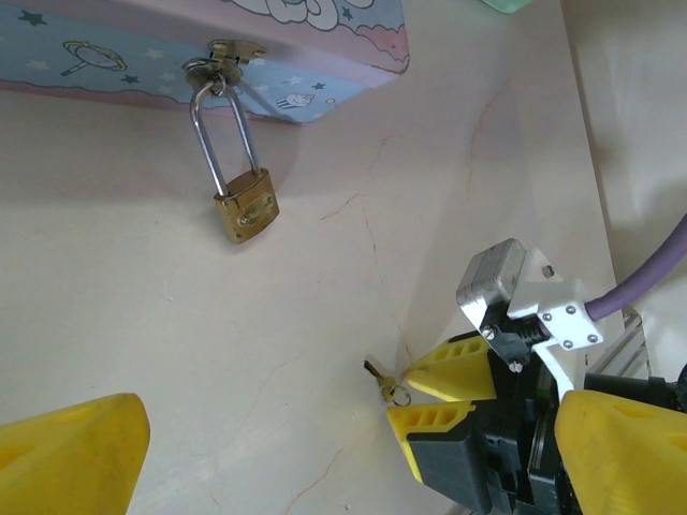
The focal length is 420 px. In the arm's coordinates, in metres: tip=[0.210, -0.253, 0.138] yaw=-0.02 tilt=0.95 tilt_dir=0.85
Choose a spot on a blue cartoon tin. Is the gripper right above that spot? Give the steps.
Blue cartoon tin: pixel (161, 43)
Spot straight below the gripper: (166, 378)
Offset right in the image ≈ -0.030 m
Offset up in the image ≈ 0.116 m
Image right, in the arm's axes = (cos(yaw), sin(yaw)) = (cos(-0.02), sin(-0.02)) = (1.000, -0.020)
Image up, in the arm's axes = (-sin(yaw), cos(yaw)) = (0.020, 1.000)
Move = offset right · image right + offset up · image up = -0.030 · (1.000, -0.020) + 0.116 · (0.020, 1.000) = (-0.028, 0.117) m
New position = tip + move = (0.210, -0.253) + (-0.028, 0.117) = (0.182, -0.136) m
Length of the move = √((-0.028)² + 0.117²) = 0.120 m
Lined up (within 0.02 m)? 0.120 ≥ 0.02, so no
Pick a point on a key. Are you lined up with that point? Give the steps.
Key: pixel (381, 378)
Spot straight below the gripper: (166, 378)
Offset right in the image ≈ 0.130 m
Offset up in the image ≈ -0.007 m
Image right, in the arm's axes = (cos(yaw), sin(yaw)) = (cos(-0.02), sin(-0.02)) = (1.000, -0.020)
Image up, in the arm's axes = (-sin(yaw), cos(yaw)) = (0.020, 1.000)
Move = offset right · image right + offset up · image up = 0.130 · (1.000, -0.020) + (-0.007) · (0.020, 1.000) = (0.130, -0.010) m
New position = tip + move = (0.210, -0.253) + (0.130, -0.010) = (0.340, -0.263) m
Length of the move = √(0.130² + (-0.010)²) = 0.130 m
Lined up (within 0.02 m)? 0.130 ≥ 0.02, so no
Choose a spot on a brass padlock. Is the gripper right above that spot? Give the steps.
Brass padlock: pixel (245, 210)
Spot straight below the gripper: (166, 378)
Offset right in the image ≈ 0.023 m
Offset up in the image ≈ 0.075 m
Image right, in the arm's axes = (cos(yaw), sin(yaw)) = (cos(-0.02), sin(-0.02)) = (1.000, -0.020)
Image up, in the arm's axes = (-sin(yaw), cos(yaw)) = (0.020, 1.000)
Move = offset right · image right + offset up · image up = 0.023 · (1.000, -0.020) + 0.075 · (0.020, 1.000) = (0.025, 0.075) m
New position = tip + move = (0.210, -0.253) + (0.025, 0.075) = (0.235, -0.178) m
Length of the move = √(0.025² + 0.075²) = 0.079 m
Lined up (within 0.02 m)? 0.079 ≥ 0.02, so no
